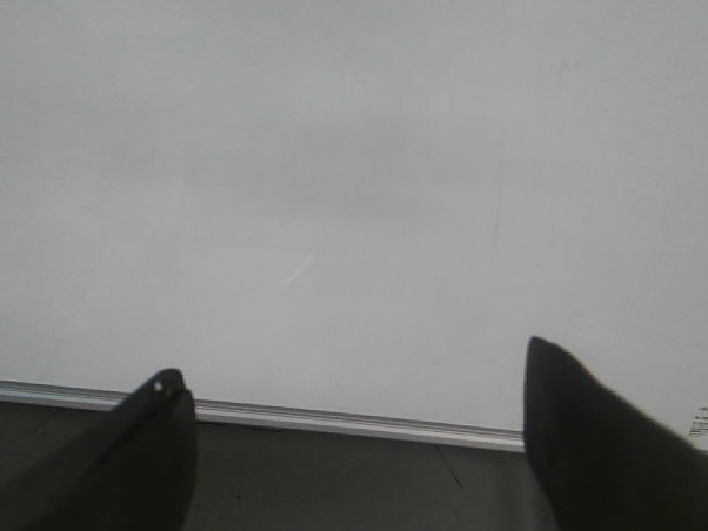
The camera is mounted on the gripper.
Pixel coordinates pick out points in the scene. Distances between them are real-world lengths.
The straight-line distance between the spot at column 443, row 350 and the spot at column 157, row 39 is 24.9 cm.
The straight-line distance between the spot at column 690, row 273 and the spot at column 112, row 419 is 34.3 cm.
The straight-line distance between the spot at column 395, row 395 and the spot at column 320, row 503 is 73.4 cm.
